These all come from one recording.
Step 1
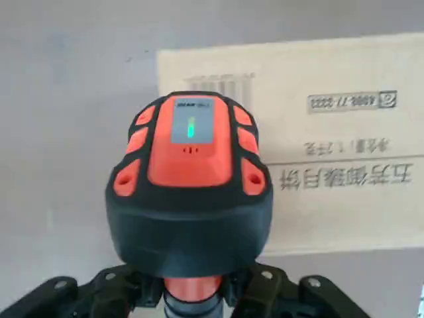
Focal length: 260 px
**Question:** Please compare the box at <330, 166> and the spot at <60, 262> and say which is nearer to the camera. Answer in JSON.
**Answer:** {"value": "box at <330, 166>"}

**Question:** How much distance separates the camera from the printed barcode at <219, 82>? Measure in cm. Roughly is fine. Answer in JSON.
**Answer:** {"value_cm": 22}

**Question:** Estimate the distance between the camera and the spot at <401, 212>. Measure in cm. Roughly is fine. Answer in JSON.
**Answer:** {"value_cm": 24}

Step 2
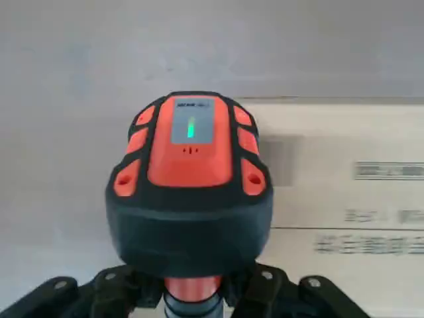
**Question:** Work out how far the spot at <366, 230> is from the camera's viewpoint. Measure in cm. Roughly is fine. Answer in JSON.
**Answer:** {"value_cm": 22}

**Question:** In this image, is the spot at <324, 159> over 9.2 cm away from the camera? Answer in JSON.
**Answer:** {"value": true}

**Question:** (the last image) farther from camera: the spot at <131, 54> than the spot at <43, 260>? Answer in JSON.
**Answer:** {"value": false}

